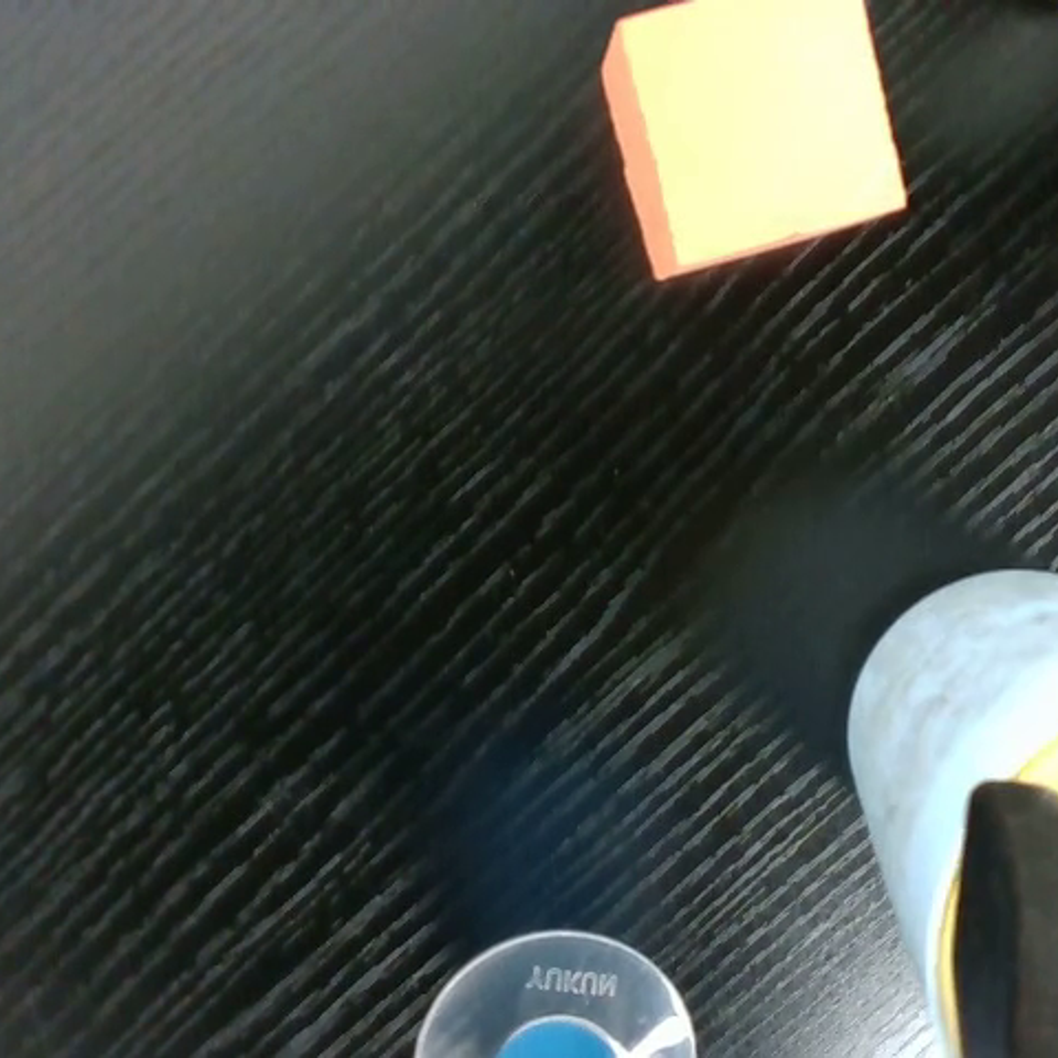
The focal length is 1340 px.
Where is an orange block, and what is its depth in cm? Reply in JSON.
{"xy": [752, 126], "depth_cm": 20.8}
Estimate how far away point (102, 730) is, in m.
0.25
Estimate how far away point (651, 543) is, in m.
0.26
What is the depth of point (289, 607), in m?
0.25
